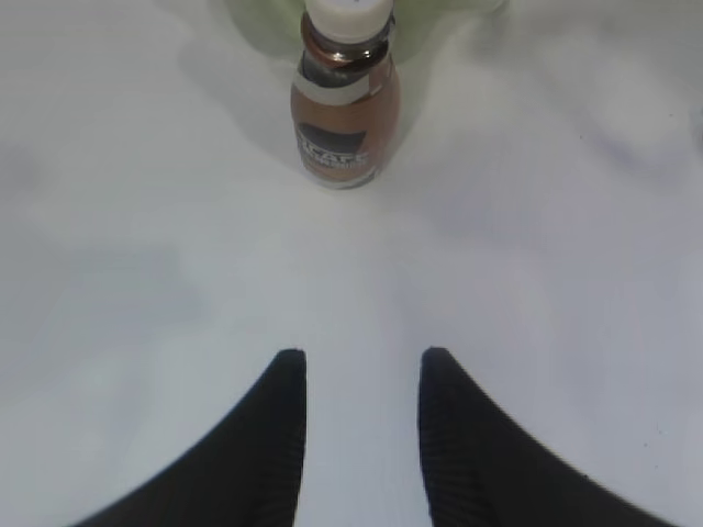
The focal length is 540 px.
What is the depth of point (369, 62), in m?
0.222
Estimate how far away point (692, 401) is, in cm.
32.8
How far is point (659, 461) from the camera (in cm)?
32.1
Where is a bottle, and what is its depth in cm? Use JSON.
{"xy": [345, 93], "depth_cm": 23.9}
